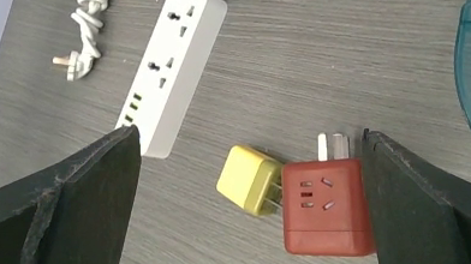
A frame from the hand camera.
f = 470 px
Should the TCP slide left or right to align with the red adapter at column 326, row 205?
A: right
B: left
A: right
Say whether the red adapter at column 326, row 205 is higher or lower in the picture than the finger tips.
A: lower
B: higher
A: lower
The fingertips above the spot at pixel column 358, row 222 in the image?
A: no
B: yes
B: yes
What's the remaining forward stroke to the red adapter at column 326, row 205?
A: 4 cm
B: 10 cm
A: 4 cm
